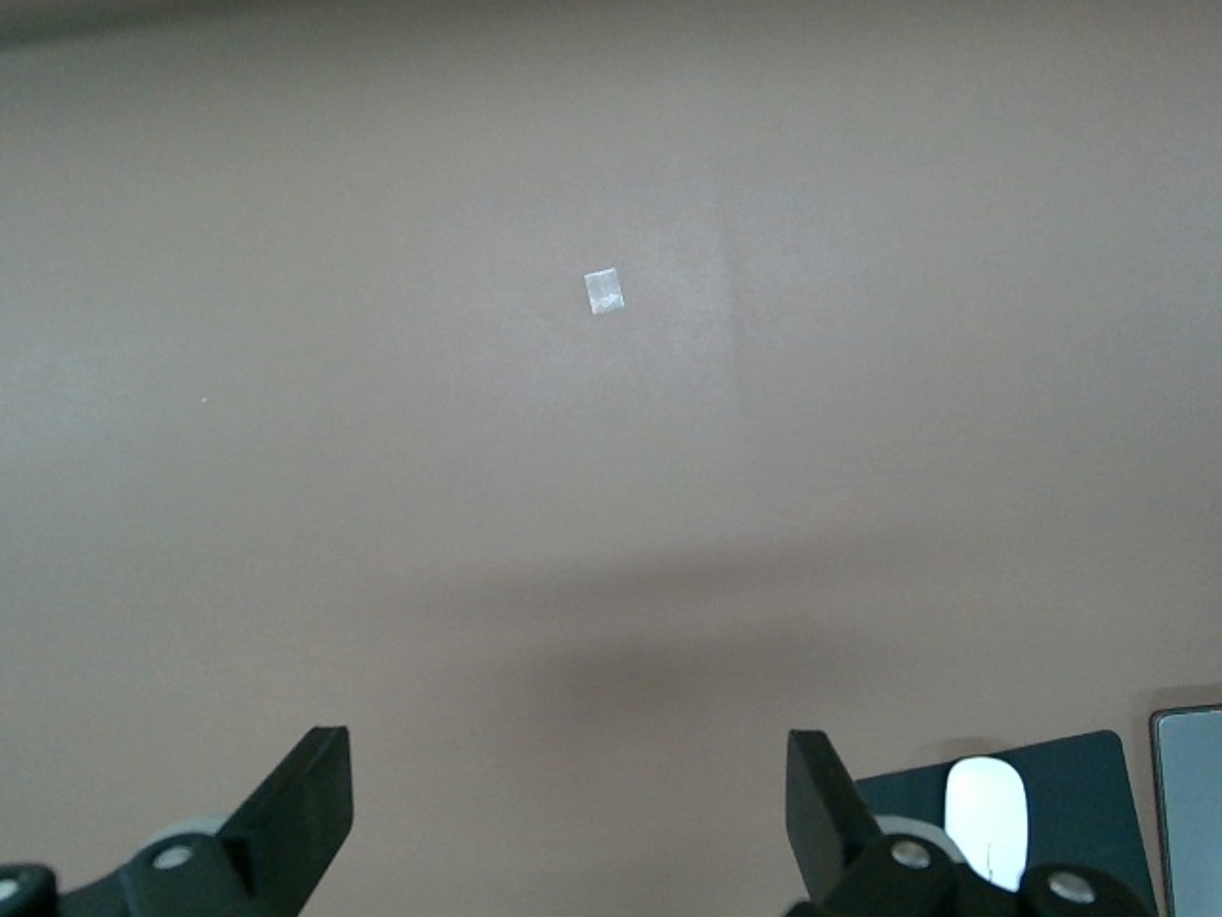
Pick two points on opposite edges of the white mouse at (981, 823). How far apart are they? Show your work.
Actual size ≈ 6.0 cm
Endpoints: (946, 823), (1028, 823)
Size in pixels = 1028 - 946 = 82 px
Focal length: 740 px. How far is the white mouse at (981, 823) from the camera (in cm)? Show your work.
Distance from the camera = focal length · actual size / size in pixels = 740 · 6.0 / 82 = 54.1 cm
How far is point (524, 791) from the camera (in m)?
0.590
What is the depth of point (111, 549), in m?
0.596
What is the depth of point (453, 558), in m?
0.576
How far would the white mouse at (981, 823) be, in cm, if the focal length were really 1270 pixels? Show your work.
Distance from the camera = focal length · actual size / size in pixels = 1270 · 6.0 / 82 = 92.9 cm
